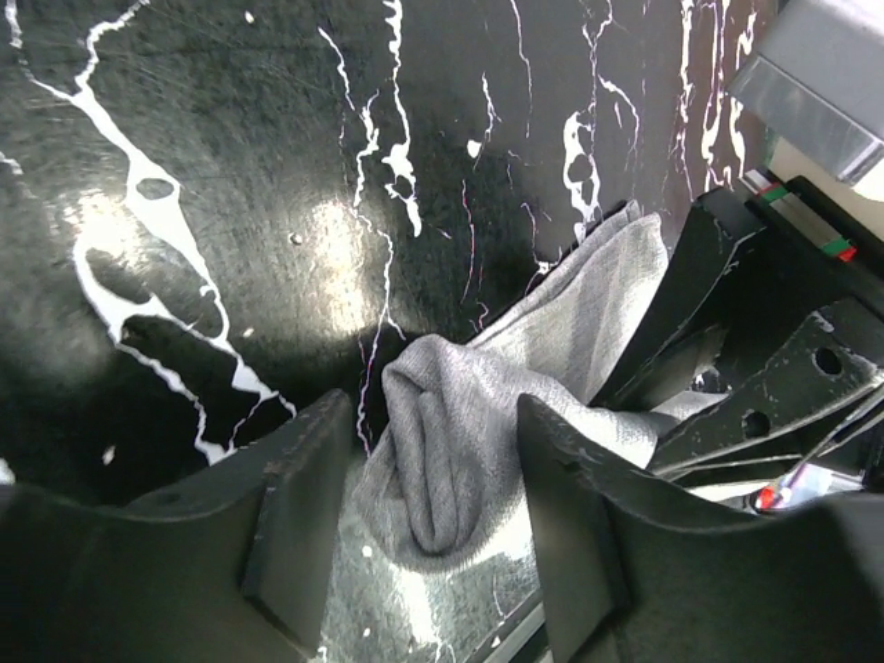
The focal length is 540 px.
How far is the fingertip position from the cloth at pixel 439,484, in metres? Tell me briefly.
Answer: Something like 0.022 metres.
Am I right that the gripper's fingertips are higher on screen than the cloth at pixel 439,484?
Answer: Yes.
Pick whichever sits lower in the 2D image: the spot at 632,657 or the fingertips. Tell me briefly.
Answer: The spot at 632,657 is lower in the 2D image.
